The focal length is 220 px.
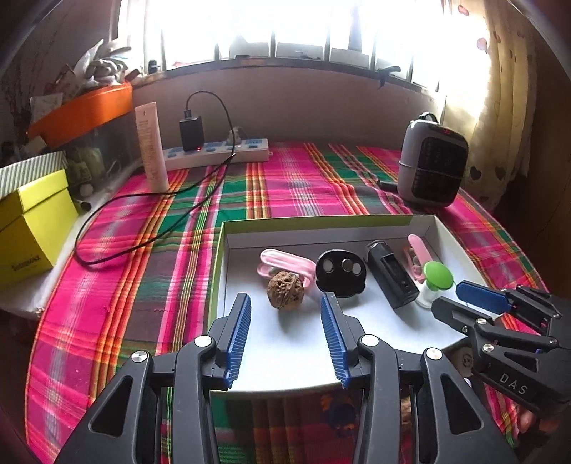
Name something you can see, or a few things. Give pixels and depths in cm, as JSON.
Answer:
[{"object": "walnut", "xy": [286, 294], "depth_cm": 15.6}, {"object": "pink clip", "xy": [285, 262], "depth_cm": 17.7}, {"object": "white tray", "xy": [321, 222], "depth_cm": 21.0}]

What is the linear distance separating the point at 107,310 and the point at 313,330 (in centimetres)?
19.1

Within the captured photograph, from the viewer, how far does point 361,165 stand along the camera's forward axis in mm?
412

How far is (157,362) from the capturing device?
0.07m

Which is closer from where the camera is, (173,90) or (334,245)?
(334,245)

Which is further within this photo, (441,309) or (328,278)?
(328,278)

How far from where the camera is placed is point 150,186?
299mm

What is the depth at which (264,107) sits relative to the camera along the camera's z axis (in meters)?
0.47

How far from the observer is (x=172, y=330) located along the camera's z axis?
151 millimetres

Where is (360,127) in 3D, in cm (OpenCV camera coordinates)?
(21.1, -32.0, 53.0)

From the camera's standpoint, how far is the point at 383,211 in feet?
0.94

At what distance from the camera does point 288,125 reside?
0.51 meters

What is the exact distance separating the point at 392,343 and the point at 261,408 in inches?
4.30

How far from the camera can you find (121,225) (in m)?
0.24

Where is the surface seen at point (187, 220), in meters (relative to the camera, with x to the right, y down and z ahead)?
(-0.122, -0.028, 0.255)

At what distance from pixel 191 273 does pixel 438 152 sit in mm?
351

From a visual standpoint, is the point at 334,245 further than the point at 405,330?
Yes

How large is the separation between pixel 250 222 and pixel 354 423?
183 mm
